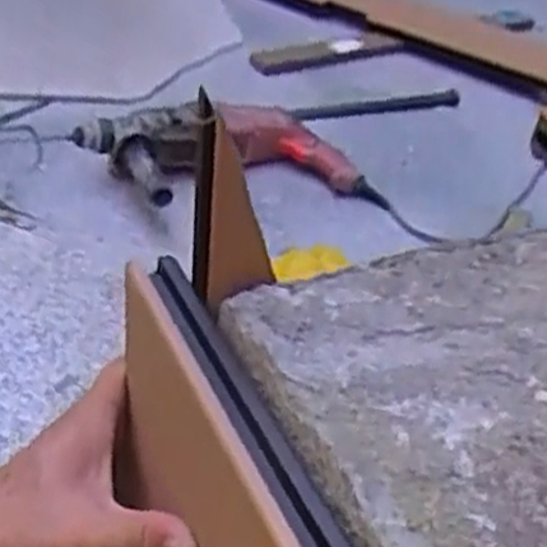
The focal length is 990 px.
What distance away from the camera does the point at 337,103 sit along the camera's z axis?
6.093 ft

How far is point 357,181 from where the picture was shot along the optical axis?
4.891ft

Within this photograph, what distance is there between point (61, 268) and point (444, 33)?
1331mm

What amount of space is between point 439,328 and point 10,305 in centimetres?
35.8

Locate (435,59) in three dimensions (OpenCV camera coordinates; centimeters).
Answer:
(30.2, -40.1, 196.3)

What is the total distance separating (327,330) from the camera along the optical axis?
38.5 centimetres

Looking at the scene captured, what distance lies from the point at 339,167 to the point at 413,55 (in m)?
0.557

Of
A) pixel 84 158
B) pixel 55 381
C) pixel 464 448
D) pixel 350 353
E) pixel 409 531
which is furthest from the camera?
pixel 84 158

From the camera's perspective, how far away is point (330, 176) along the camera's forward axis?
1.507 m

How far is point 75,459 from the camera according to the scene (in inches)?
17.31

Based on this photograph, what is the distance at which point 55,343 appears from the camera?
622 millimetres

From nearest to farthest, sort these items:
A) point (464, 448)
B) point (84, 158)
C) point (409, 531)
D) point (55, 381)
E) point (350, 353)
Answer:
point (409, 531)
point (464, 448)
point (350, 353)
point (55, 381)
point (84, 158)

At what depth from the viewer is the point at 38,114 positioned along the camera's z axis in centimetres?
158.5

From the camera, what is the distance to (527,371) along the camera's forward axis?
373 millimetres

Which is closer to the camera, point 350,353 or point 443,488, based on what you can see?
point 443,488

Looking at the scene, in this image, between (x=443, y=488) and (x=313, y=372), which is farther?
(x=313, y=372)

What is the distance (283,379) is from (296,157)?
117.8 cm

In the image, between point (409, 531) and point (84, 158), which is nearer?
point (409, 531)

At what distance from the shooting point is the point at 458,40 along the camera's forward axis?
6.211 feet

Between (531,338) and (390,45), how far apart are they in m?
1.671

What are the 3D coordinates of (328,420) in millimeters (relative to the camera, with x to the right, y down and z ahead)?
(19, 51, 340)

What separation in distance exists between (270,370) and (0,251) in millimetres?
391

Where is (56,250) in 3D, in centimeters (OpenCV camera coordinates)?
(-15.7, -1.7, 70.8)
